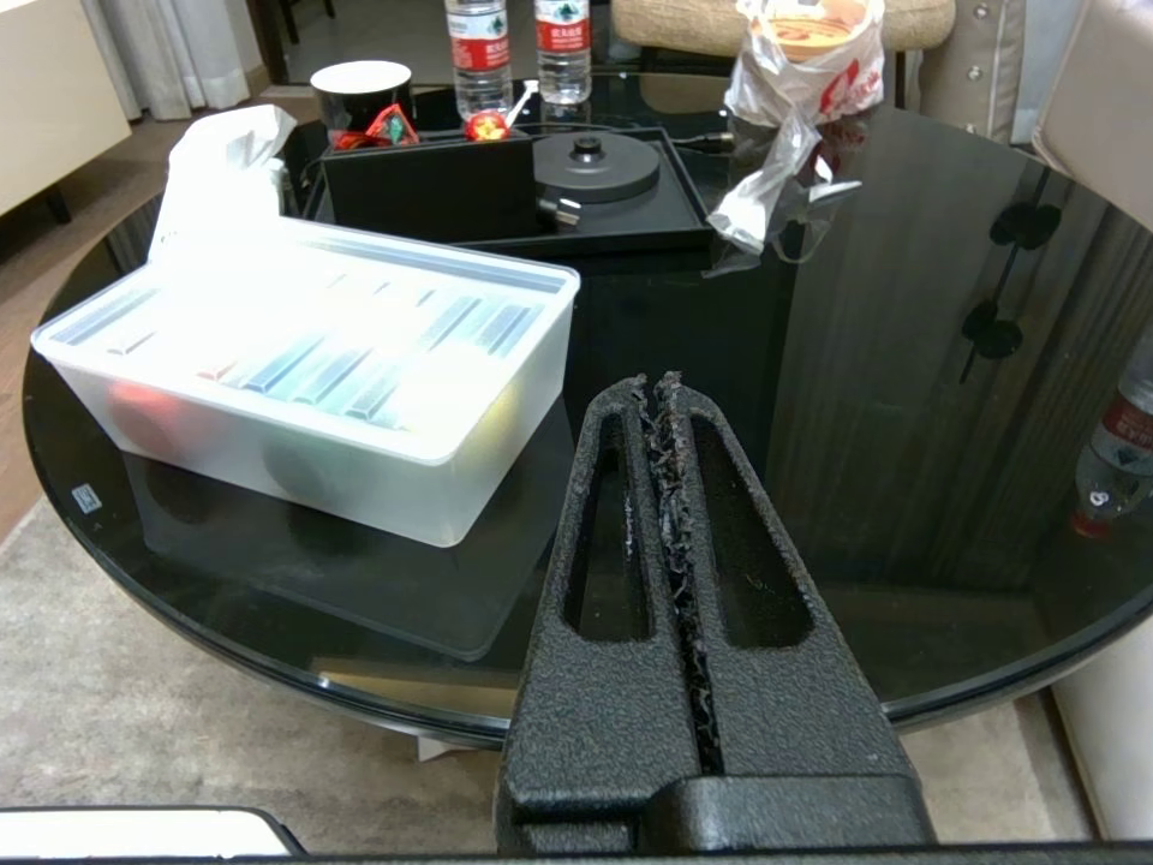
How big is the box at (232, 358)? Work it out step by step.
Physical span ≈ 28.5 cm
Edge pixels: (44, 325), (543, 414)
Apparent span = √((543 - 44)² + (414 - 325)²) = 507 px
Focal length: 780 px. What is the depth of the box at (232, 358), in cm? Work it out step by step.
Distance = focal length · physical span / apparent span = 780 · 28.5 / 507 = 43.8 cm
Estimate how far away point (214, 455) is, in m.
0.44
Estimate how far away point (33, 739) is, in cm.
80.0
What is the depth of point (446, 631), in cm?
37.6
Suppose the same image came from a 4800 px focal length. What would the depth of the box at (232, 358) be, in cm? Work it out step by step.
Distance = focal length · physical span / apparent span = 4800 · 28.5 / 507 = 269.8 cm
